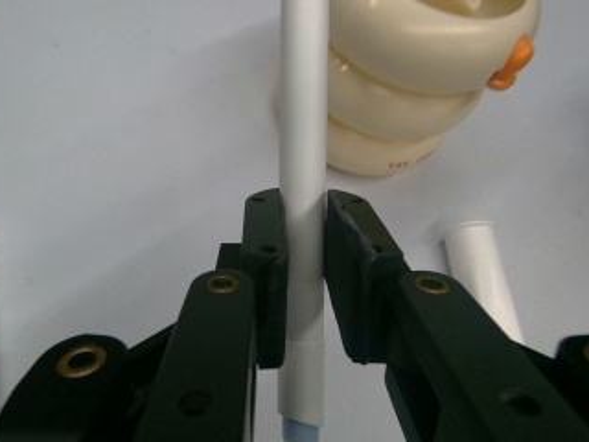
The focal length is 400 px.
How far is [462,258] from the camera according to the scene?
20.2 cm

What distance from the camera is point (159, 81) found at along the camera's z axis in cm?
22.6

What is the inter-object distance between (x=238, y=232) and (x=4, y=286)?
0.104 m

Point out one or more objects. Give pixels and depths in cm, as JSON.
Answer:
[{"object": "white pen barrel", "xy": [300, 139], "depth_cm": 9.1}]

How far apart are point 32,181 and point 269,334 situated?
6.57 inches

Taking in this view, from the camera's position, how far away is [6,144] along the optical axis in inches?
7.43

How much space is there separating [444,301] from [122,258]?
0.498 ft

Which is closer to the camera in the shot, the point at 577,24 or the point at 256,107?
the point at 256,107

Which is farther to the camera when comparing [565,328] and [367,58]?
[565,328]

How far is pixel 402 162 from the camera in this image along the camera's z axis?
21.3 cm

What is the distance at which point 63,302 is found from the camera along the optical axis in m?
0.166

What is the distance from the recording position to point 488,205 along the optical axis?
0.245m

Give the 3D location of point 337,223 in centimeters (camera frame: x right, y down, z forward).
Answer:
(1.0, 0.1, 9.2)

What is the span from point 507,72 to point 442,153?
92mm

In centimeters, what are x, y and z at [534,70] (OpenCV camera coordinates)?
(18.4, -11.5, 31.4)

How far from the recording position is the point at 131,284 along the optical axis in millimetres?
176

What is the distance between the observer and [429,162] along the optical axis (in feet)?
0.814

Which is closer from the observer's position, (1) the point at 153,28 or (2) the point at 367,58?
(2) the point at 367,58
